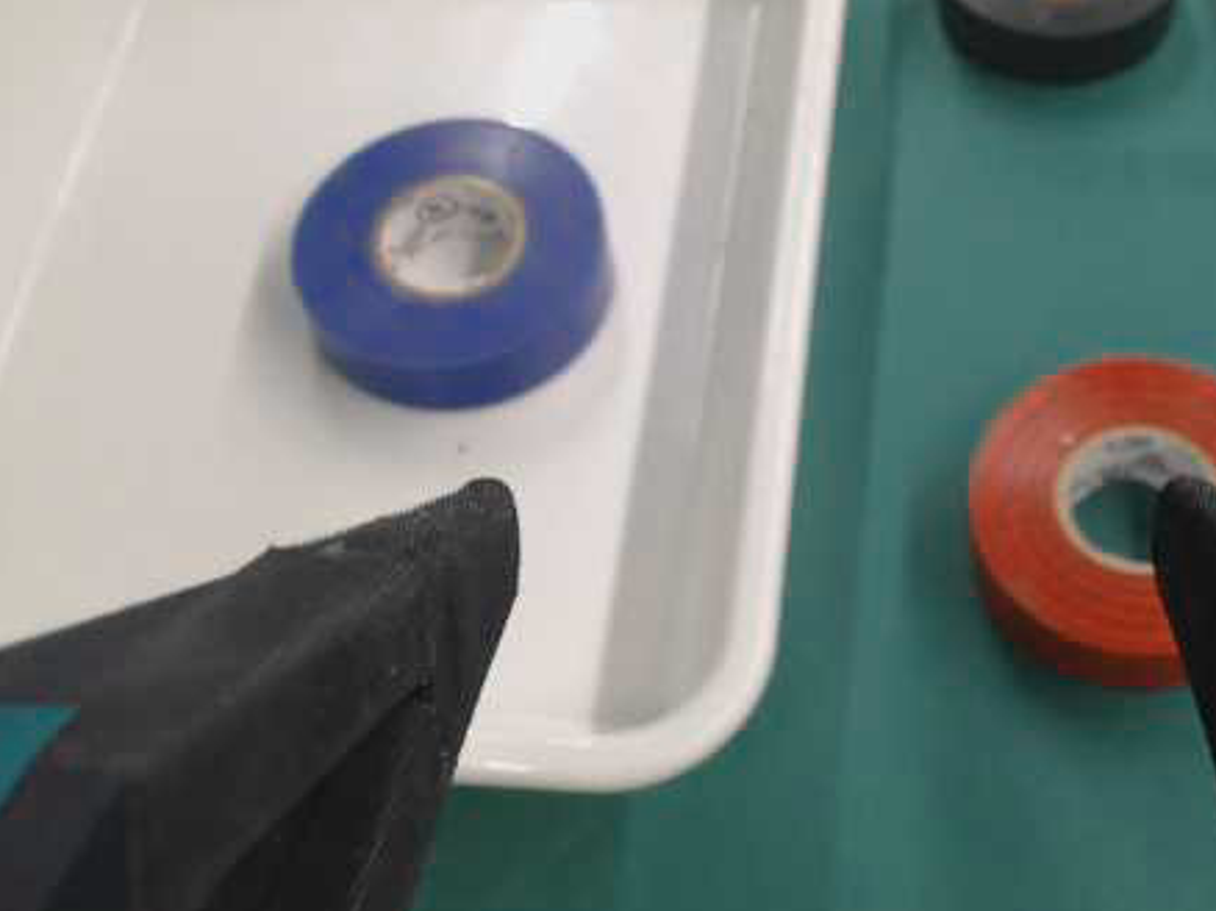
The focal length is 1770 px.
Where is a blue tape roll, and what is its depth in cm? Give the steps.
Pixel: (451, 254)
Endpoints: (297, 290), (603, 239)
Size in pixels = √((603 - 297)² + (290 - 239)²) = 310 px
True size ≈ 7.3 cm
Depth = focal length × true size / size in pixels = 1770 × 7.3 / 310 = 41.7 cm
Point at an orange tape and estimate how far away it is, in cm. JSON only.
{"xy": [1122, 420], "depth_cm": 39.6}
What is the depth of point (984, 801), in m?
0.369
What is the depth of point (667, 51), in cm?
48.5
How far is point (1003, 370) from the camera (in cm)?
42.6
